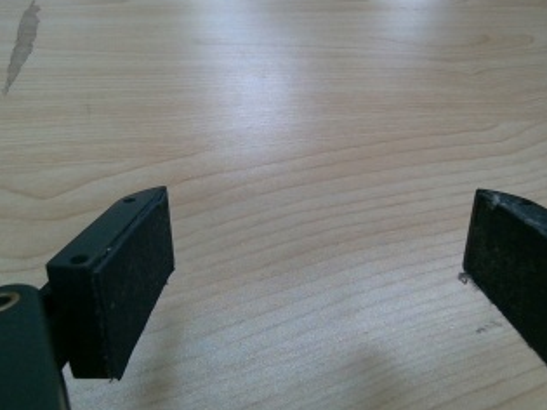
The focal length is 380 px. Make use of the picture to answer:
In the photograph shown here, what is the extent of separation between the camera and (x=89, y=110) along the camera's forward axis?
17.1 centimetres

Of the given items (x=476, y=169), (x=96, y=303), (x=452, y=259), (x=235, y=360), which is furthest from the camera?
(x=476, y=169)

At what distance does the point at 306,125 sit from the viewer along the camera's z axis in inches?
7.18

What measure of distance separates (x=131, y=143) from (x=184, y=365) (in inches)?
3.77

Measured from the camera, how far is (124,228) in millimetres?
75

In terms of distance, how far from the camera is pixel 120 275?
0.070m

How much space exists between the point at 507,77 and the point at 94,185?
253 mm

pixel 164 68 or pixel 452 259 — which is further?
pixel 164 68

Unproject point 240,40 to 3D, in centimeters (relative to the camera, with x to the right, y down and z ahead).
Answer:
(-2.0, -9.8, 22.6)

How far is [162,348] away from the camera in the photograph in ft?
0.362

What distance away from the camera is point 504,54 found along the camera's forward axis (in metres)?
0.261

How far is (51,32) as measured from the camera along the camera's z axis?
0.207 meters

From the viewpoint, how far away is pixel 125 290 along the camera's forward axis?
0.239ft

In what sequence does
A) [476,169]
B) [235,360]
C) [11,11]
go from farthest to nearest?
[11,11] → [476,169] → [235,360]

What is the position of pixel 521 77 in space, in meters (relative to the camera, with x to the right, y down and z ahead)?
(0.164, -0.084, 0.243)

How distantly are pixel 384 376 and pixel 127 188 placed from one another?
11.1 centimetres

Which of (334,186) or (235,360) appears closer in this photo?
(235,360)

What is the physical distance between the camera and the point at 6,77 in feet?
0.584

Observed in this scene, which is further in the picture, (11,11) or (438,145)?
(11,11)

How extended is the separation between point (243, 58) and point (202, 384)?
172mm

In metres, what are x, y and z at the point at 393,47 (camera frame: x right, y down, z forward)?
(0.079, -0.104, 0.245)

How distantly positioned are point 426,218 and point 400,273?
3.2 centimetres

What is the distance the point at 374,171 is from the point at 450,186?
3.5 centimetres
